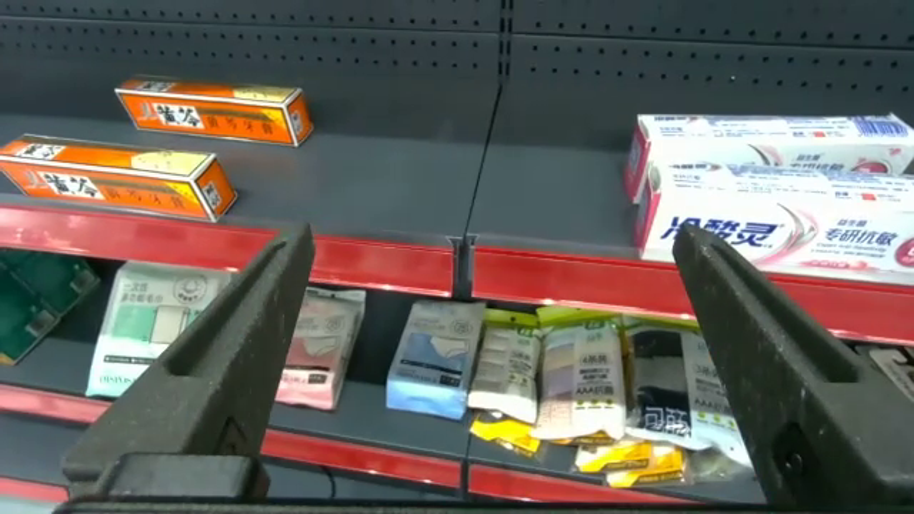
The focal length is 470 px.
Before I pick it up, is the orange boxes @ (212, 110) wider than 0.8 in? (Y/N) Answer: Y.
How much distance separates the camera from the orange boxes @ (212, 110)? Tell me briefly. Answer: The distance from the camera to the orange boxes @ (212, 110) is 17.9 in.
